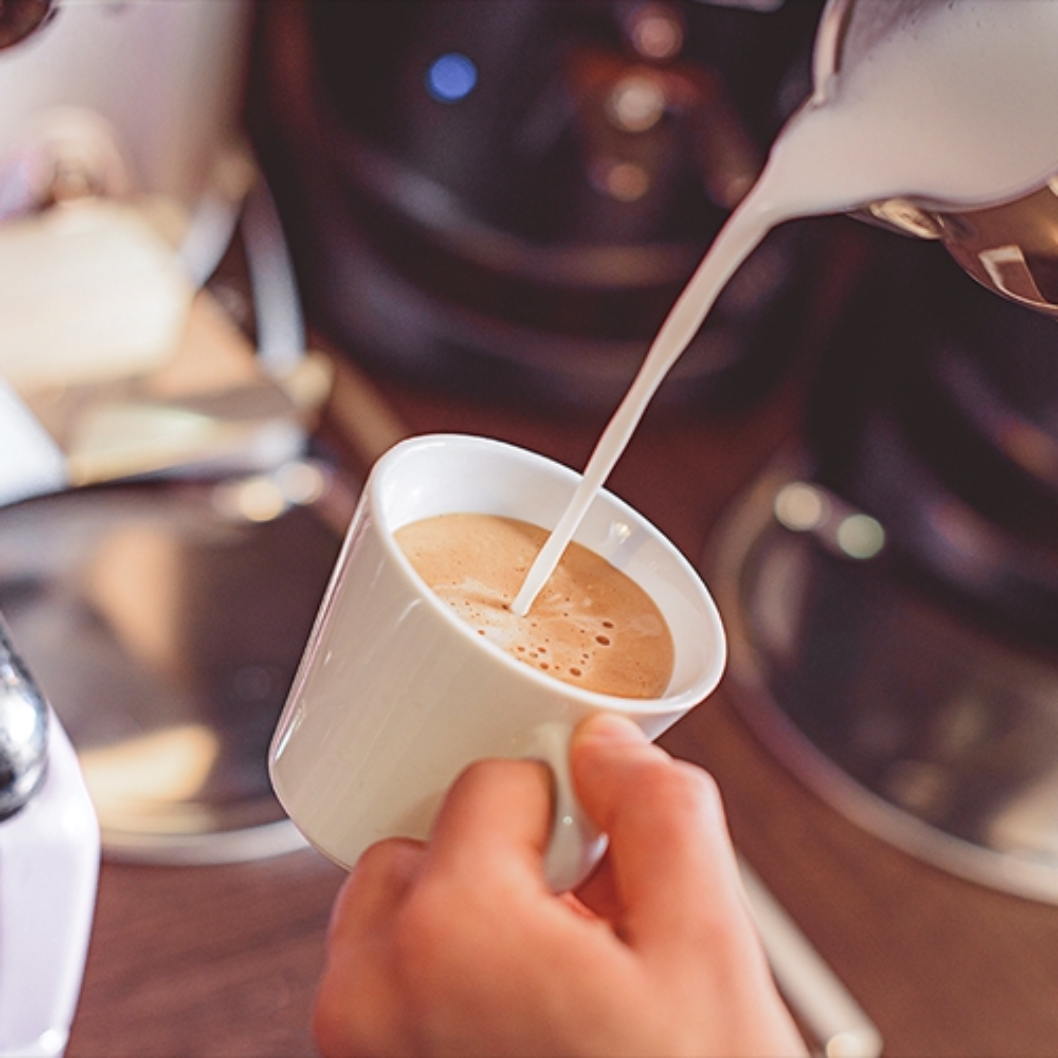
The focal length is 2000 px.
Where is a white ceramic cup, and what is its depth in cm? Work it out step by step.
Pixel: (447, 673)
Edges: (290, 813), (629, 508)
Size in the image = √((629 - 290)² + (813 - 508)²) = 456 px
Real size ≈ 8.5 cm
Distance = focal length · real size / size in the image = 2000 · 8.5 / 456 = 37.3 cm
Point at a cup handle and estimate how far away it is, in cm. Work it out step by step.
Pixel: (568, 815)
Edges: (549, 724), (576, 885)
Size in the image = √((576 - 549)² + (885 - 724)²) = 163 px
Real size ≈ 2.9 cm
Distance = focal length · real size / size in the image = 2000 · 2.9 / 163 = 35.6 cm
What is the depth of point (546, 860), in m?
0.352
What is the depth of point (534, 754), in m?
0.357
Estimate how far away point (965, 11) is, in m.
0.372
